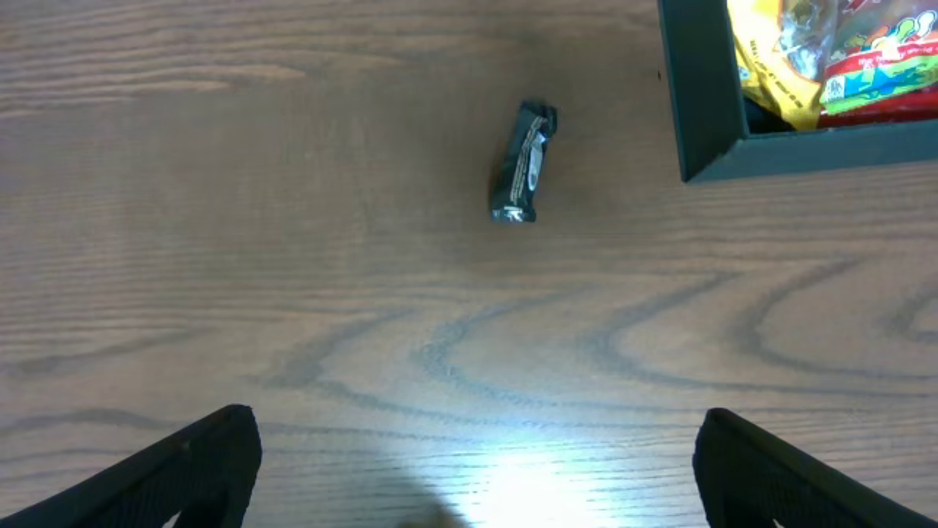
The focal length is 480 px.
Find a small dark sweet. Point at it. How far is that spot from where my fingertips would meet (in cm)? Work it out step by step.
Where the fingertips would meet: at (468, 433), depth: about 9.5 cm
Small dark sweet: at (519, 175), depth: about 30.9 cm
Ahead = object depth - fingertip depth = 30.9 - 9.5 = 21.4 cm
Right of the fingertips: about 3.1 cm
Down from the fingertips: about -9.2 cm
Distance = sqrt(ahead^2 + right^2 + down^2) = sqrt(21.4^2 + 3.1^2 + (-9.2)^2) = 23.5 cm
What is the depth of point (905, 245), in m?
0.308
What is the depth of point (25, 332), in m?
0.345
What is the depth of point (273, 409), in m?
0.325
